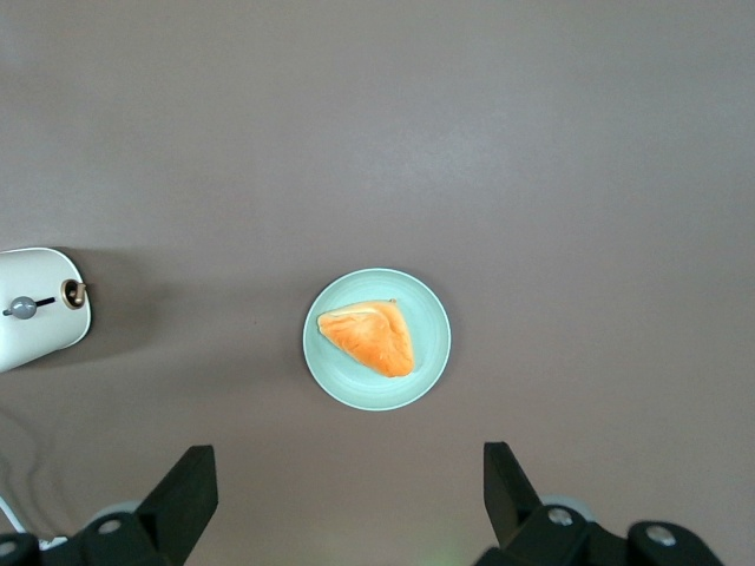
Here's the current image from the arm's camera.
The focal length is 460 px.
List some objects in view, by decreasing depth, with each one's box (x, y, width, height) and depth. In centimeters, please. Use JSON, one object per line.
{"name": "light green plate", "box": [303, 268, 148, 142], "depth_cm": 63.5}
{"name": "bread slice", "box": [317, 300, 97, 77], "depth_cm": 59.6}

